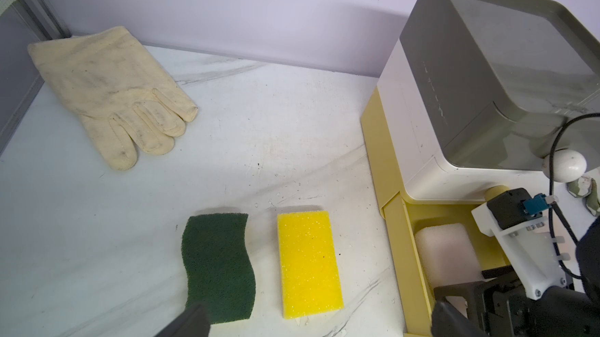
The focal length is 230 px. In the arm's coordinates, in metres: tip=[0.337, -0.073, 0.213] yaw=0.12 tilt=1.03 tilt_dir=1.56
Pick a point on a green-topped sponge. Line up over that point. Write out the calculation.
Green-topped sponge: pixel (215, 256)
Going straight down, the gripper lands at: (285, 328)
Offset right in the image ~ -0.084 m
Offset up in the image ~ 0.065 m
Image right, in the arm's axes = (cos(yaw), sin(yaw)) = (cos(0.12), sin(0.12)) = (0.993, 0.120)
Image up, in the arm's axes = (-sin(yaw), cos(yaw)) = (-0.120, 0.993)
Move = offset right * image right + offset up * image up = -0.084 * (0.993, 0.120) + 0.065 * (-0.120, 0.993) = (-0.091, 0.054) m
Target = tip + move = (0.337, -0.073) + (-0.091, 0.054) = (0.246, -0.019) m
Distance to move = sqrt((-0.091)**2 + 0.054**2) = 0.106 m
Already lined up (within 0.02 m)? 0.106 >= 0.02, so no
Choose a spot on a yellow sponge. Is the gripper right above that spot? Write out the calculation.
Yellow sponge: pixel (308, 263)
Going straight down, the gripper lands at: (285, 328)
Offset right in the image ~ 0.022 m
Offset up in the image ~ 0.063 m
Image right, in the arm's axes = (cos(yaw), sin(yaw)) = (cos(0.12), sin(0.12)) = (0.993, 0.120)
Image up, in the arm's axes = (-sin(yaw), cos(yaw)) = (-0.120, 0.993)
Move = offset right * image right + offset up * image up = 0.022 * (0.993, 0.120) + 0.063 * (-0.120, 0.993) = (0.014, 0.065) m
Target = tip + move = (0.337, -0.073) + (0.014, 0.065) = (0.351, -0.008) m
Distance to move = sqrt(0.014**2 + 0.065**2) = 0.066 m
Lined up (within 0.02 m)? 0.066 >= 0.02, so no
